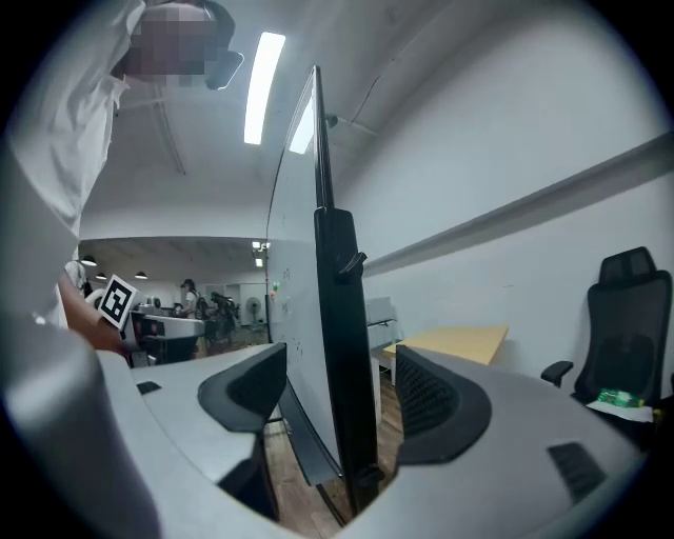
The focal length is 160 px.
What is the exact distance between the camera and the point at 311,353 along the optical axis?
0.22 metres

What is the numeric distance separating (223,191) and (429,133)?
3.20 meters

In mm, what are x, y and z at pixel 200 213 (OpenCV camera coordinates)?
(-2354, -928, 2127)

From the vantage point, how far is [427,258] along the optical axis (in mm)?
1484

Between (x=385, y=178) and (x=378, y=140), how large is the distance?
618 mm

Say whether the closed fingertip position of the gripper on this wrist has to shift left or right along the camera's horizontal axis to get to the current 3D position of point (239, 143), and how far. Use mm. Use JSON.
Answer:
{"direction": "left", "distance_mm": 1523}

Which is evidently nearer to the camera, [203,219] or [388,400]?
[388,400]

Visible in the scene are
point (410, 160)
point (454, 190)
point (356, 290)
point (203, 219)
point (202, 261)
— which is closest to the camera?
point (356, 290)

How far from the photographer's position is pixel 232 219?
237.5 centimetres

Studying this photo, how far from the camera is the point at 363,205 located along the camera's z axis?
220.8 cm

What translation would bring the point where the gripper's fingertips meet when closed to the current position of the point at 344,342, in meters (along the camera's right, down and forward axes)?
(0.012, 0.015, 0.029)

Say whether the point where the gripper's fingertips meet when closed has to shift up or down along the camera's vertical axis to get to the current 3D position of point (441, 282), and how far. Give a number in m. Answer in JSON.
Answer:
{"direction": "down", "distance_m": 0.090}

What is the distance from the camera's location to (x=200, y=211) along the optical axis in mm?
2132

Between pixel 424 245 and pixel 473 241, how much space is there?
0.48 meters

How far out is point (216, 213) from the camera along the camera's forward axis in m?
2.26

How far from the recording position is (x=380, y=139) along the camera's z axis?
1.75 meters

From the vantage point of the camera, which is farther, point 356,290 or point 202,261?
point 202,261

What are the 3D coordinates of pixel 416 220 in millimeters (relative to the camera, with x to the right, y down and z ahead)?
(781, -475, 1478)

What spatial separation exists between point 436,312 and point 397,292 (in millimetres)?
532

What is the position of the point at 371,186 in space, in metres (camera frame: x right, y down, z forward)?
(0.443, -1.110, 2.027)

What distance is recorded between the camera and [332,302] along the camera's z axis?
140mm

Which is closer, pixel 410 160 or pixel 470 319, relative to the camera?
pixel 470 319

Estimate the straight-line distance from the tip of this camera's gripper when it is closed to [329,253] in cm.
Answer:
7.9

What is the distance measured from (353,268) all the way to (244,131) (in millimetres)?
2159

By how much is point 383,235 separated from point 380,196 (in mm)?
511

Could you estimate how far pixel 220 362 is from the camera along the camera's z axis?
0.06 meters

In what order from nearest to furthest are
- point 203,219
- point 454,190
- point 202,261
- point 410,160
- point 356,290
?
point 356,290, point 454,190, point 410,160, point 203,219, point 202,261
